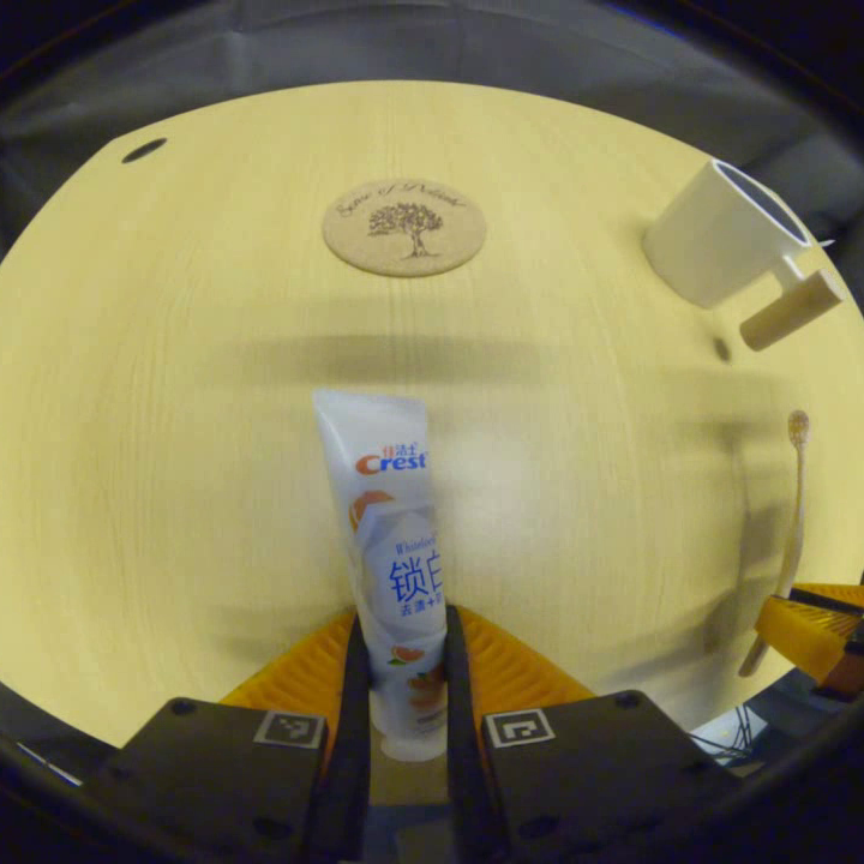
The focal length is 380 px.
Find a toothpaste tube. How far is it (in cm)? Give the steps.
Position in the image: (387, 528)
Edges: (351, 579), (440, 562)
Size in pixels = sqrt((440 - 351)^2 + (579 - 562)^2) = 91 px
Actual size: about 2.7 cm
Depth = focal length * actual size / size in pixels = 380 * 2.7 / 91 = 11.3 cm
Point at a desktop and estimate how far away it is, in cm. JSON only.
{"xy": [143, 480], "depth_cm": 14.8}
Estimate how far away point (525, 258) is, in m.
0.188
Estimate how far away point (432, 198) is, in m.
0.194
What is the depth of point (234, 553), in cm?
14.5
